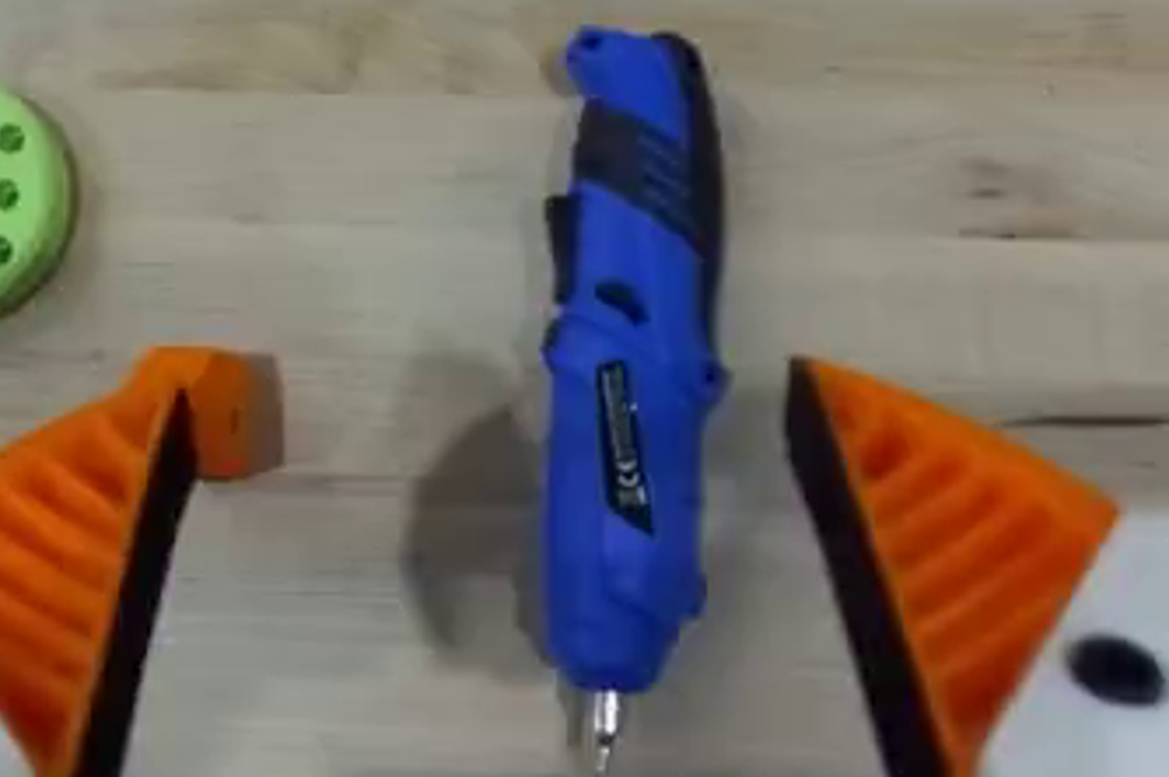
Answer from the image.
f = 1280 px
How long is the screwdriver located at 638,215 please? 19.8cm.
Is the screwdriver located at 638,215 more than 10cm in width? No.
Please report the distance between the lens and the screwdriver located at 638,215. 38.6cm.
